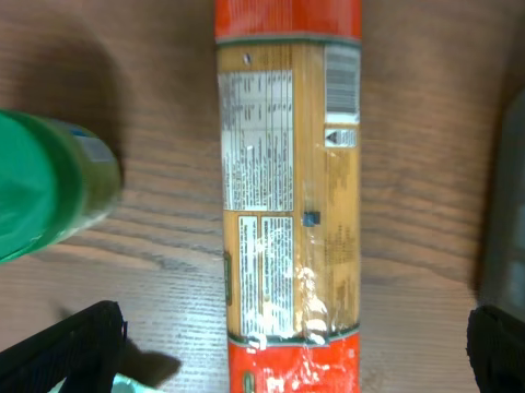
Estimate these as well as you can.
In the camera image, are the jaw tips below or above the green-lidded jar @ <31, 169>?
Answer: Below
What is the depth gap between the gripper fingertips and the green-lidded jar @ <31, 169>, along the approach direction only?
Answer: About 64mm
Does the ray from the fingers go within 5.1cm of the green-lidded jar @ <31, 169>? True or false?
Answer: False
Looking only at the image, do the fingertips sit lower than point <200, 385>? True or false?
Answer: False
